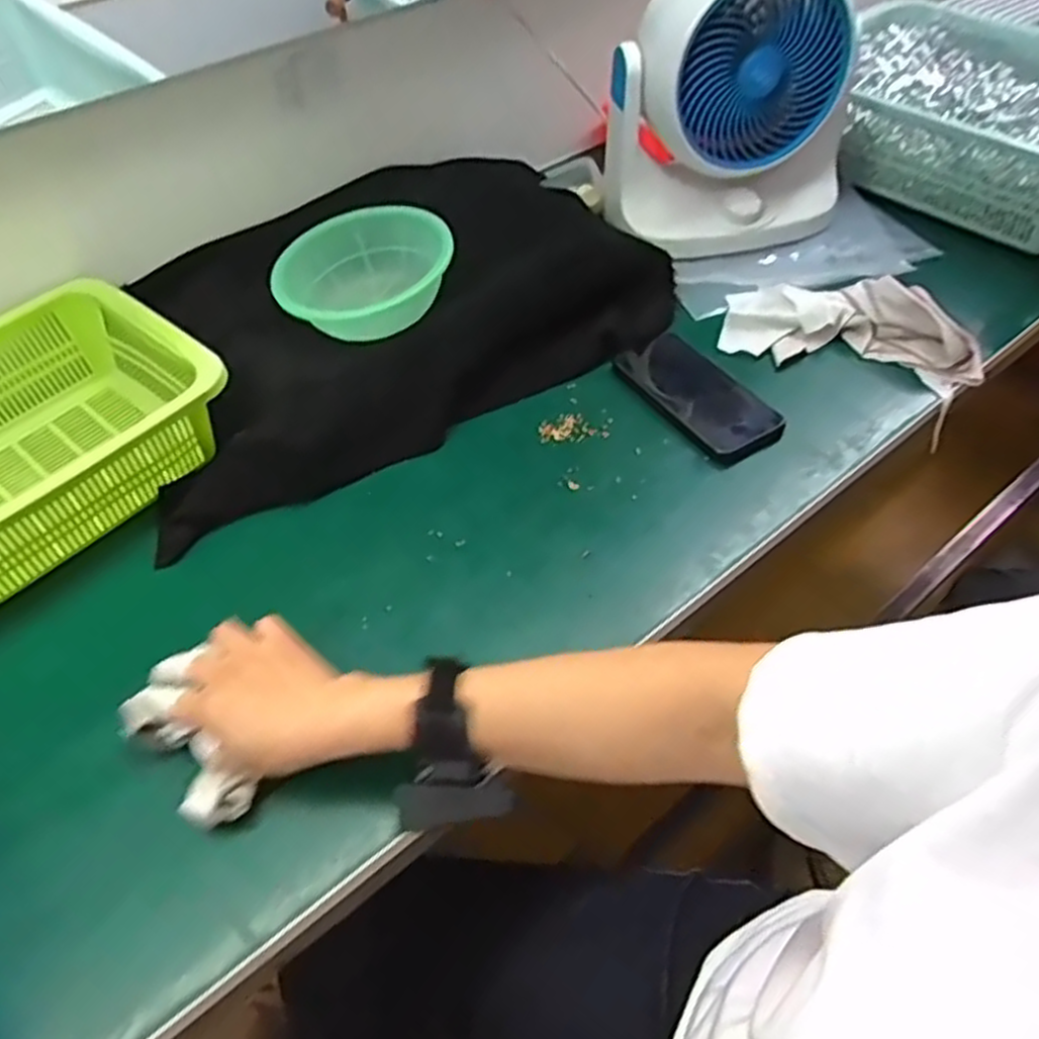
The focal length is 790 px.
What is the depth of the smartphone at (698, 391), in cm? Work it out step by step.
Edge pixels: (627, 351), (757, 451)
Physical size across the view ≈ 14.7 cm
Size in pixels = √((757 - 627)² + (451 - 351)²) = 164 px
Depth = focal length × physical size / size in pixels = 790 × 14.7 / 164 = 70.8 cm
